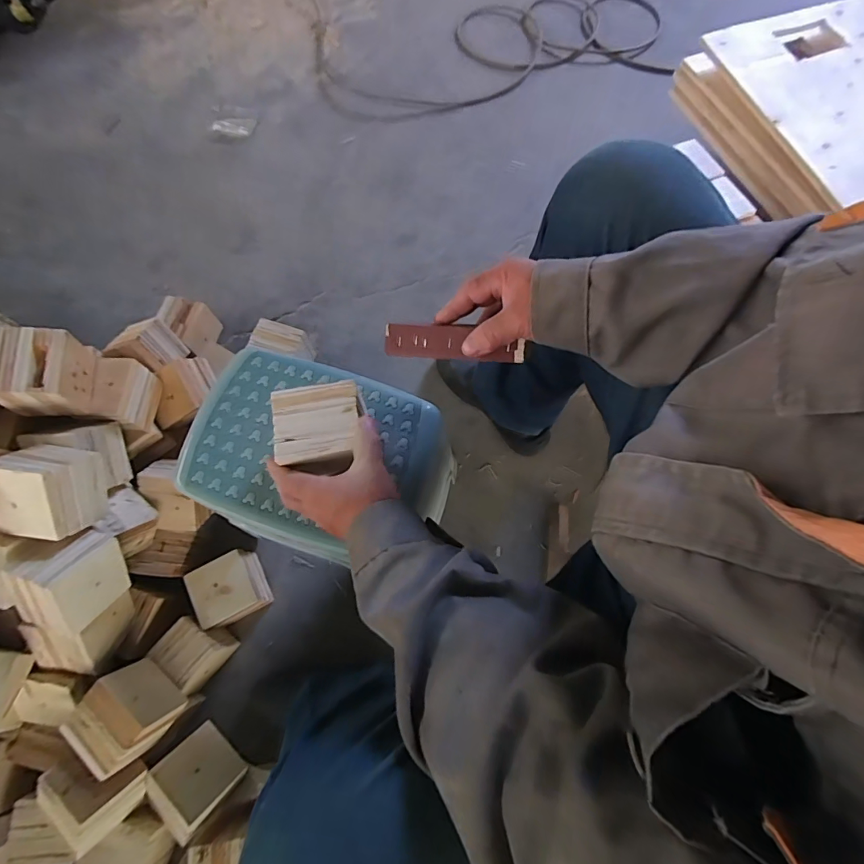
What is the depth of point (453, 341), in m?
0.459
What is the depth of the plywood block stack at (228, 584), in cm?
77.4
